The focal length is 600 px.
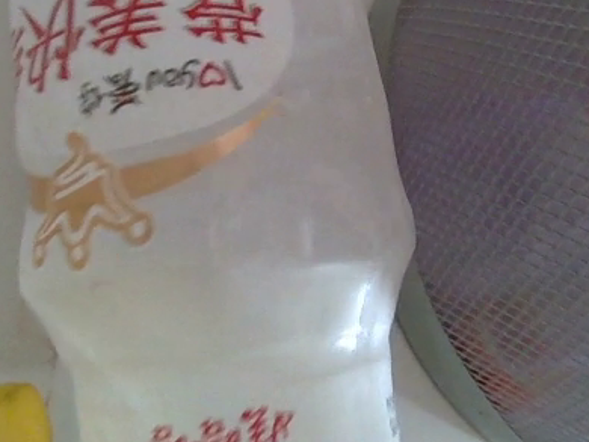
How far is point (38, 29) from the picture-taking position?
0.285 ft

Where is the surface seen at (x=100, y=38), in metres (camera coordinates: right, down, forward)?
(-0.027, -0.026, 0.084)

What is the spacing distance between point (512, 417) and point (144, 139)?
0.13m

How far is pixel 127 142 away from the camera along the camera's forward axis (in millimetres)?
82

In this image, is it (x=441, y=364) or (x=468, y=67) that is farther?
(x=441, y=364)

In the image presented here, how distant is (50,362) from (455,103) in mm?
104

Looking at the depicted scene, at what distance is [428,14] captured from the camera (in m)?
0.15

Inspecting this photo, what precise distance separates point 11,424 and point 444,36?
0.12 meters

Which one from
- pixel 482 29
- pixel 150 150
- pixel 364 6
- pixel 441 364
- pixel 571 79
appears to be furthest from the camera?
pixel 364 6

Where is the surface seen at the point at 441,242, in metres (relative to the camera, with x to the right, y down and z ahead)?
(0.037, 0.005, 0.148)

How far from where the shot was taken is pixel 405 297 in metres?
0.16

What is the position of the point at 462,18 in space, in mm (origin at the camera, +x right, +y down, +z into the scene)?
(41, -49, 139)

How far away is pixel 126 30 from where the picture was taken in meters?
0.08

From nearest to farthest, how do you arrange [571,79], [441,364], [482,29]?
[571,79] < [482,29] < [441,364]

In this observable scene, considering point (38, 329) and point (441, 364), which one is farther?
point (441, 364)

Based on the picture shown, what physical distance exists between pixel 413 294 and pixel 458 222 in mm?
27

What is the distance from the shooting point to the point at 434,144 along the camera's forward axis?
0.14 m

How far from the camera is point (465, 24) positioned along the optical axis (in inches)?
5.40

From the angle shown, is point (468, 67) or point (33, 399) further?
point (468, 67)

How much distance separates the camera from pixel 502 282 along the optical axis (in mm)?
136

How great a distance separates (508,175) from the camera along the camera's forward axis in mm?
127
